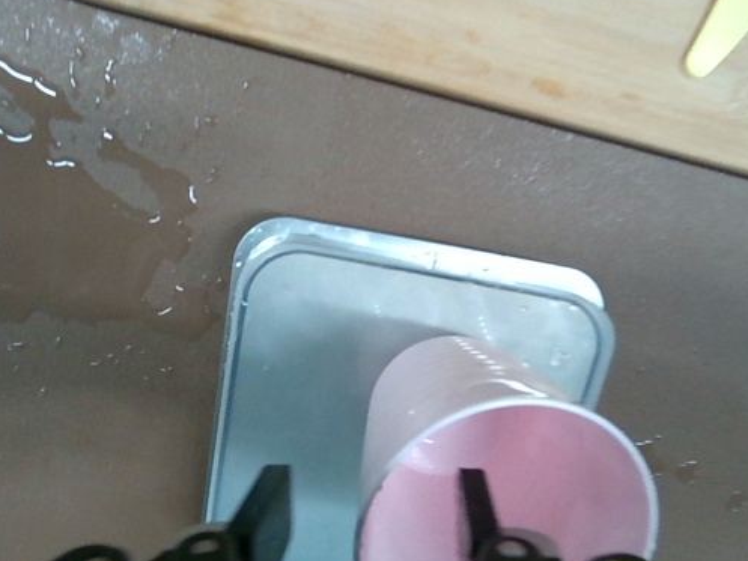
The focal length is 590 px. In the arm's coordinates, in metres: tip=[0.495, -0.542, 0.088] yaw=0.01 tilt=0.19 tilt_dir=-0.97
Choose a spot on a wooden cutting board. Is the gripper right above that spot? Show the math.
Wooden cutting board: at (450, 9)
Spot straight below the gripper: (373, 520)
Error right in the picture ~ 0.036 m
Error up in the picture ~ 0.150 m
Picture right, in the arm's axes = (cos(yaw), sin(yaw)) = (cos(0.01), sin(0.01)) = (1.000, 0.010)
Picture up, in the arm's axes = (-sin(yaw), cos(yaw)) = (-0.010, 1.000)
Move = error right * picture right + error up * picture up = 0.036 * (1.000, 0.010) + 0.150 * (-0.010, 1.000) = (0.034, 0.150) m
New position = tip + move = (0.495, -0.542) + (0.034, 0.150) = (0.529, -0.392) m
Distance to move = sqrt(0.034**2 + 0.150**2) = 0.154 m
Lined up (within 0.02 m)? 0.154 >= 0.02, so no
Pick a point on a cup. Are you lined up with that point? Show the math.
Cup: at (526, 497)
Spot straight below the gripper: (373, 520)
Error right in the picture ~ 0.054 m
Error up in the picture ~ -0.018 m, after correcting for the viewing angle (in raw pixels, the point is above the landing spot)
Picture right, in the arm's axes = (cos(yaw), sin(yaw)) = (cos(0.01), sin(0.01)) = (1.000, 0.010)
Picture up, in the arm's axes = (-sin(yaw), cos(yaw)) = (-0.010, 1.000)
Move = error right * picture right + error up * picture up = 0.054 * (1.000, 0.010) + (-0.018) * (-0.010, 1.000) = (0.054, -0.017) m
New position = tip + move = (0.495, -0.542) + (0.054, -0.017) = (0.549, -0.559) m
Distance to move = sqrt(0.054**2 + (-0.017)**2) = 0.057 m
Lined up (within 0.02 m)? 0.057 >= 0.02, so no
